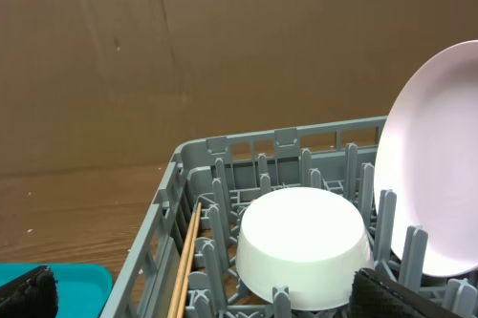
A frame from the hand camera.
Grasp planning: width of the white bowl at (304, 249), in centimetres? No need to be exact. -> 10
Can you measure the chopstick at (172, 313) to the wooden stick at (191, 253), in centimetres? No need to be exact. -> 9
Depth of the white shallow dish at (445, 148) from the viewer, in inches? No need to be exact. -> 10
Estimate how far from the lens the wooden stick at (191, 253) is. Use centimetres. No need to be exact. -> 35
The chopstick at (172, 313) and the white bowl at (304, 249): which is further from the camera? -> chopstick
